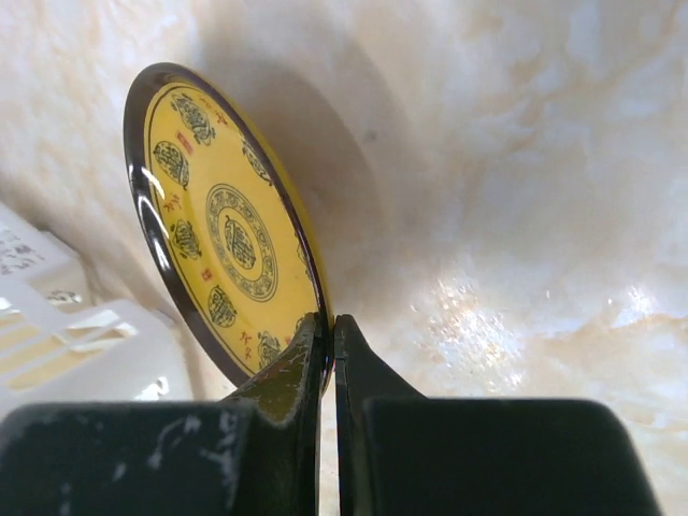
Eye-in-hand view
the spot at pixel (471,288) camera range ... 0.161 m
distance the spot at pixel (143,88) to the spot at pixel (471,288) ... 0.153 m
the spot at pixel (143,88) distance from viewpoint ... 0.169 m
